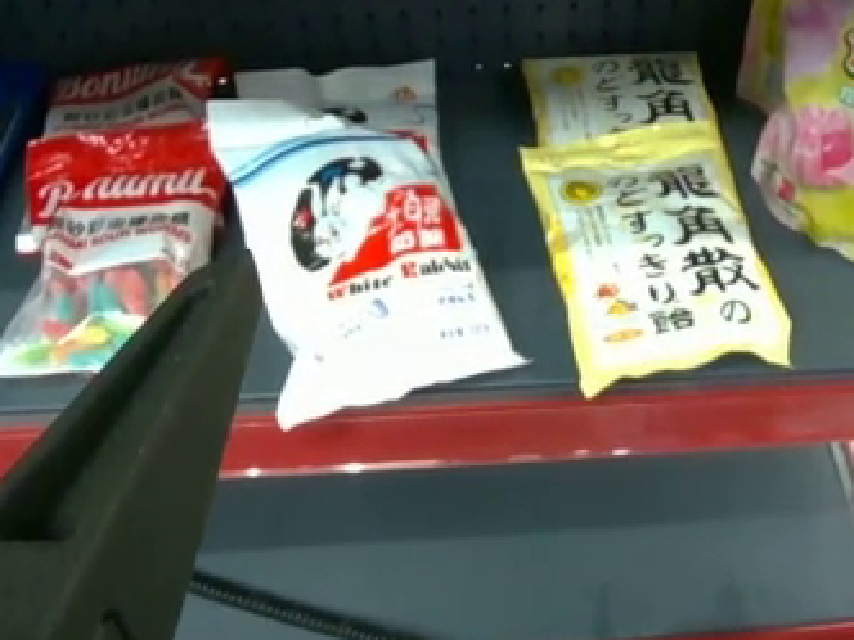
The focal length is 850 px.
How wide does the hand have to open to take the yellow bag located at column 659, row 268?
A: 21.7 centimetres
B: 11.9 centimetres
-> B
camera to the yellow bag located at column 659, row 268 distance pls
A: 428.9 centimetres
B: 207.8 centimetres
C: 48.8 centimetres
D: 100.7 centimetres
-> C
